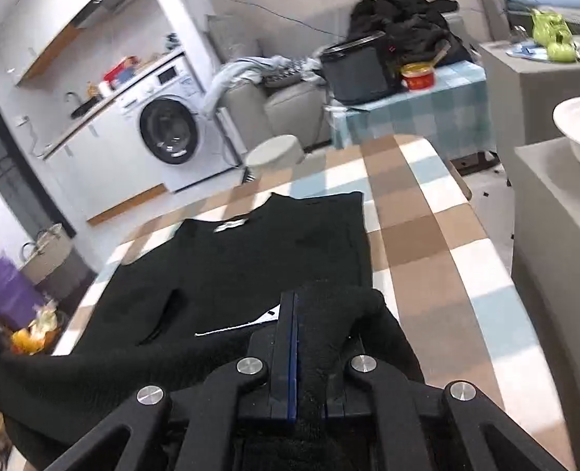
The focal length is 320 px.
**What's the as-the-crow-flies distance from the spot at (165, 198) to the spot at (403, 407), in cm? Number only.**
288

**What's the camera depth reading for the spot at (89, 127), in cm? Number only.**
241

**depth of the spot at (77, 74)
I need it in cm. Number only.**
258

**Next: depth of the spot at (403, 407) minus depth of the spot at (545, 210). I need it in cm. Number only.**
-21

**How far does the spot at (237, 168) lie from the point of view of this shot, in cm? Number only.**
248

